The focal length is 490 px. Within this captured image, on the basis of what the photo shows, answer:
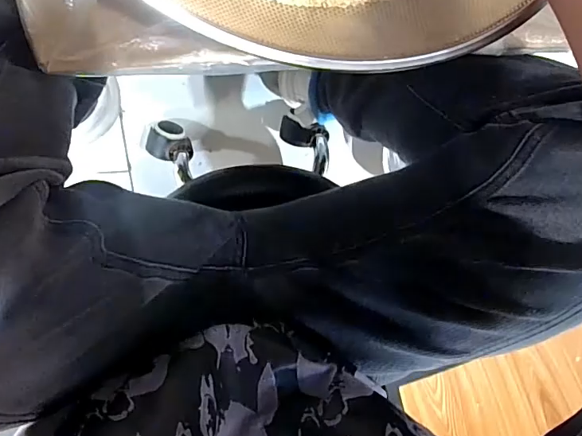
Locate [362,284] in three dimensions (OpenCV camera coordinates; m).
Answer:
(0.054, 0.049, 0.354)

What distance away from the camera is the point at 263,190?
1.931 feet

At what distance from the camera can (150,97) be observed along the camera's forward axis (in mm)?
806

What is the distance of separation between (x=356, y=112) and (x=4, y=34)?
355mm

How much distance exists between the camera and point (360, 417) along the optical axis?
0.766 ft

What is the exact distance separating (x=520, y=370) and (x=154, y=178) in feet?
2.70

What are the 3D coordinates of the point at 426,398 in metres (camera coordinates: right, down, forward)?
(0.292, 0.364, 0.923)

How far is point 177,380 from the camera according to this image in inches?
9.22

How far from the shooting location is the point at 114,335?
0.846 ft

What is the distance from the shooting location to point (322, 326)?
0.36 metres

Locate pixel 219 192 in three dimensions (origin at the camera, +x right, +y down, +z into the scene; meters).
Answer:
(-0.084, -0.030, 0.565)

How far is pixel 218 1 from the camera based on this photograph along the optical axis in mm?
286

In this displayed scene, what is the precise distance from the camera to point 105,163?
2.383 feet

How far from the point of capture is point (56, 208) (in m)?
0.22
